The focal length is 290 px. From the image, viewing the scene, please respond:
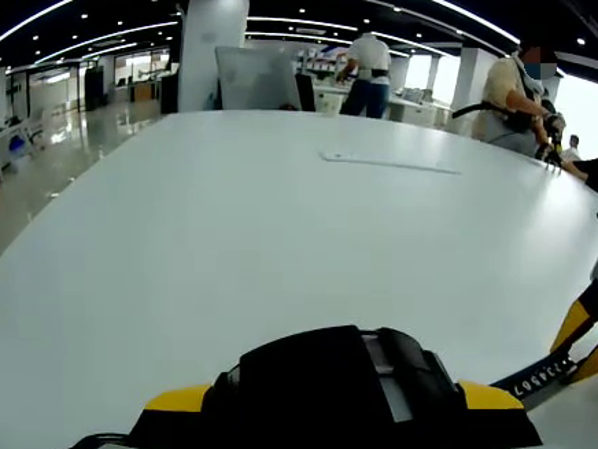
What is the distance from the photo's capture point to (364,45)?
7.724 feet

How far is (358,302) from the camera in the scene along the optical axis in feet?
0.69

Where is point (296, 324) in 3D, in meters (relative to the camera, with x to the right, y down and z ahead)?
(-0.003, 0.067, 0.189)

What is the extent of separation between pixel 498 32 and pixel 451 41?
157.0 cm

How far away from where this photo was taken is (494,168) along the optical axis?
69.8cm

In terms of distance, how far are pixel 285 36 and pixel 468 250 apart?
689.9 centimetres

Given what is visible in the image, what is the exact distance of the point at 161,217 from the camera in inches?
11.96

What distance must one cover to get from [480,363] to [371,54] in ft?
9.31

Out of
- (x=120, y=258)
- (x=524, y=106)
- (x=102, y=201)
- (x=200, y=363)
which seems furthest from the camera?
(x=524, y=106)

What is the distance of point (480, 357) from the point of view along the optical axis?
16.1 cm

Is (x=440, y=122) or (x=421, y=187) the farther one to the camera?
(x=440, y=122)

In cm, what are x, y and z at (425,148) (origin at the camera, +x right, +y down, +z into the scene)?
(34.1, -21.6, 72.8)

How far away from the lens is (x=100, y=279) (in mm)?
210

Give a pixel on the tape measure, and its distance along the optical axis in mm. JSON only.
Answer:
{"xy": [539, 379], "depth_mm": 121}

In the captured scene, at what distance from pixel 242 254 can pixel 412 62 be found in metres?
6.69

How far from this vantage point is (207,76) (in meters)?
3.56

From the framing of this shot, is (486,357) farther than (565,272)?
No

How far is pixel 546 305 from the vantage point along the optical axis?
0.20m
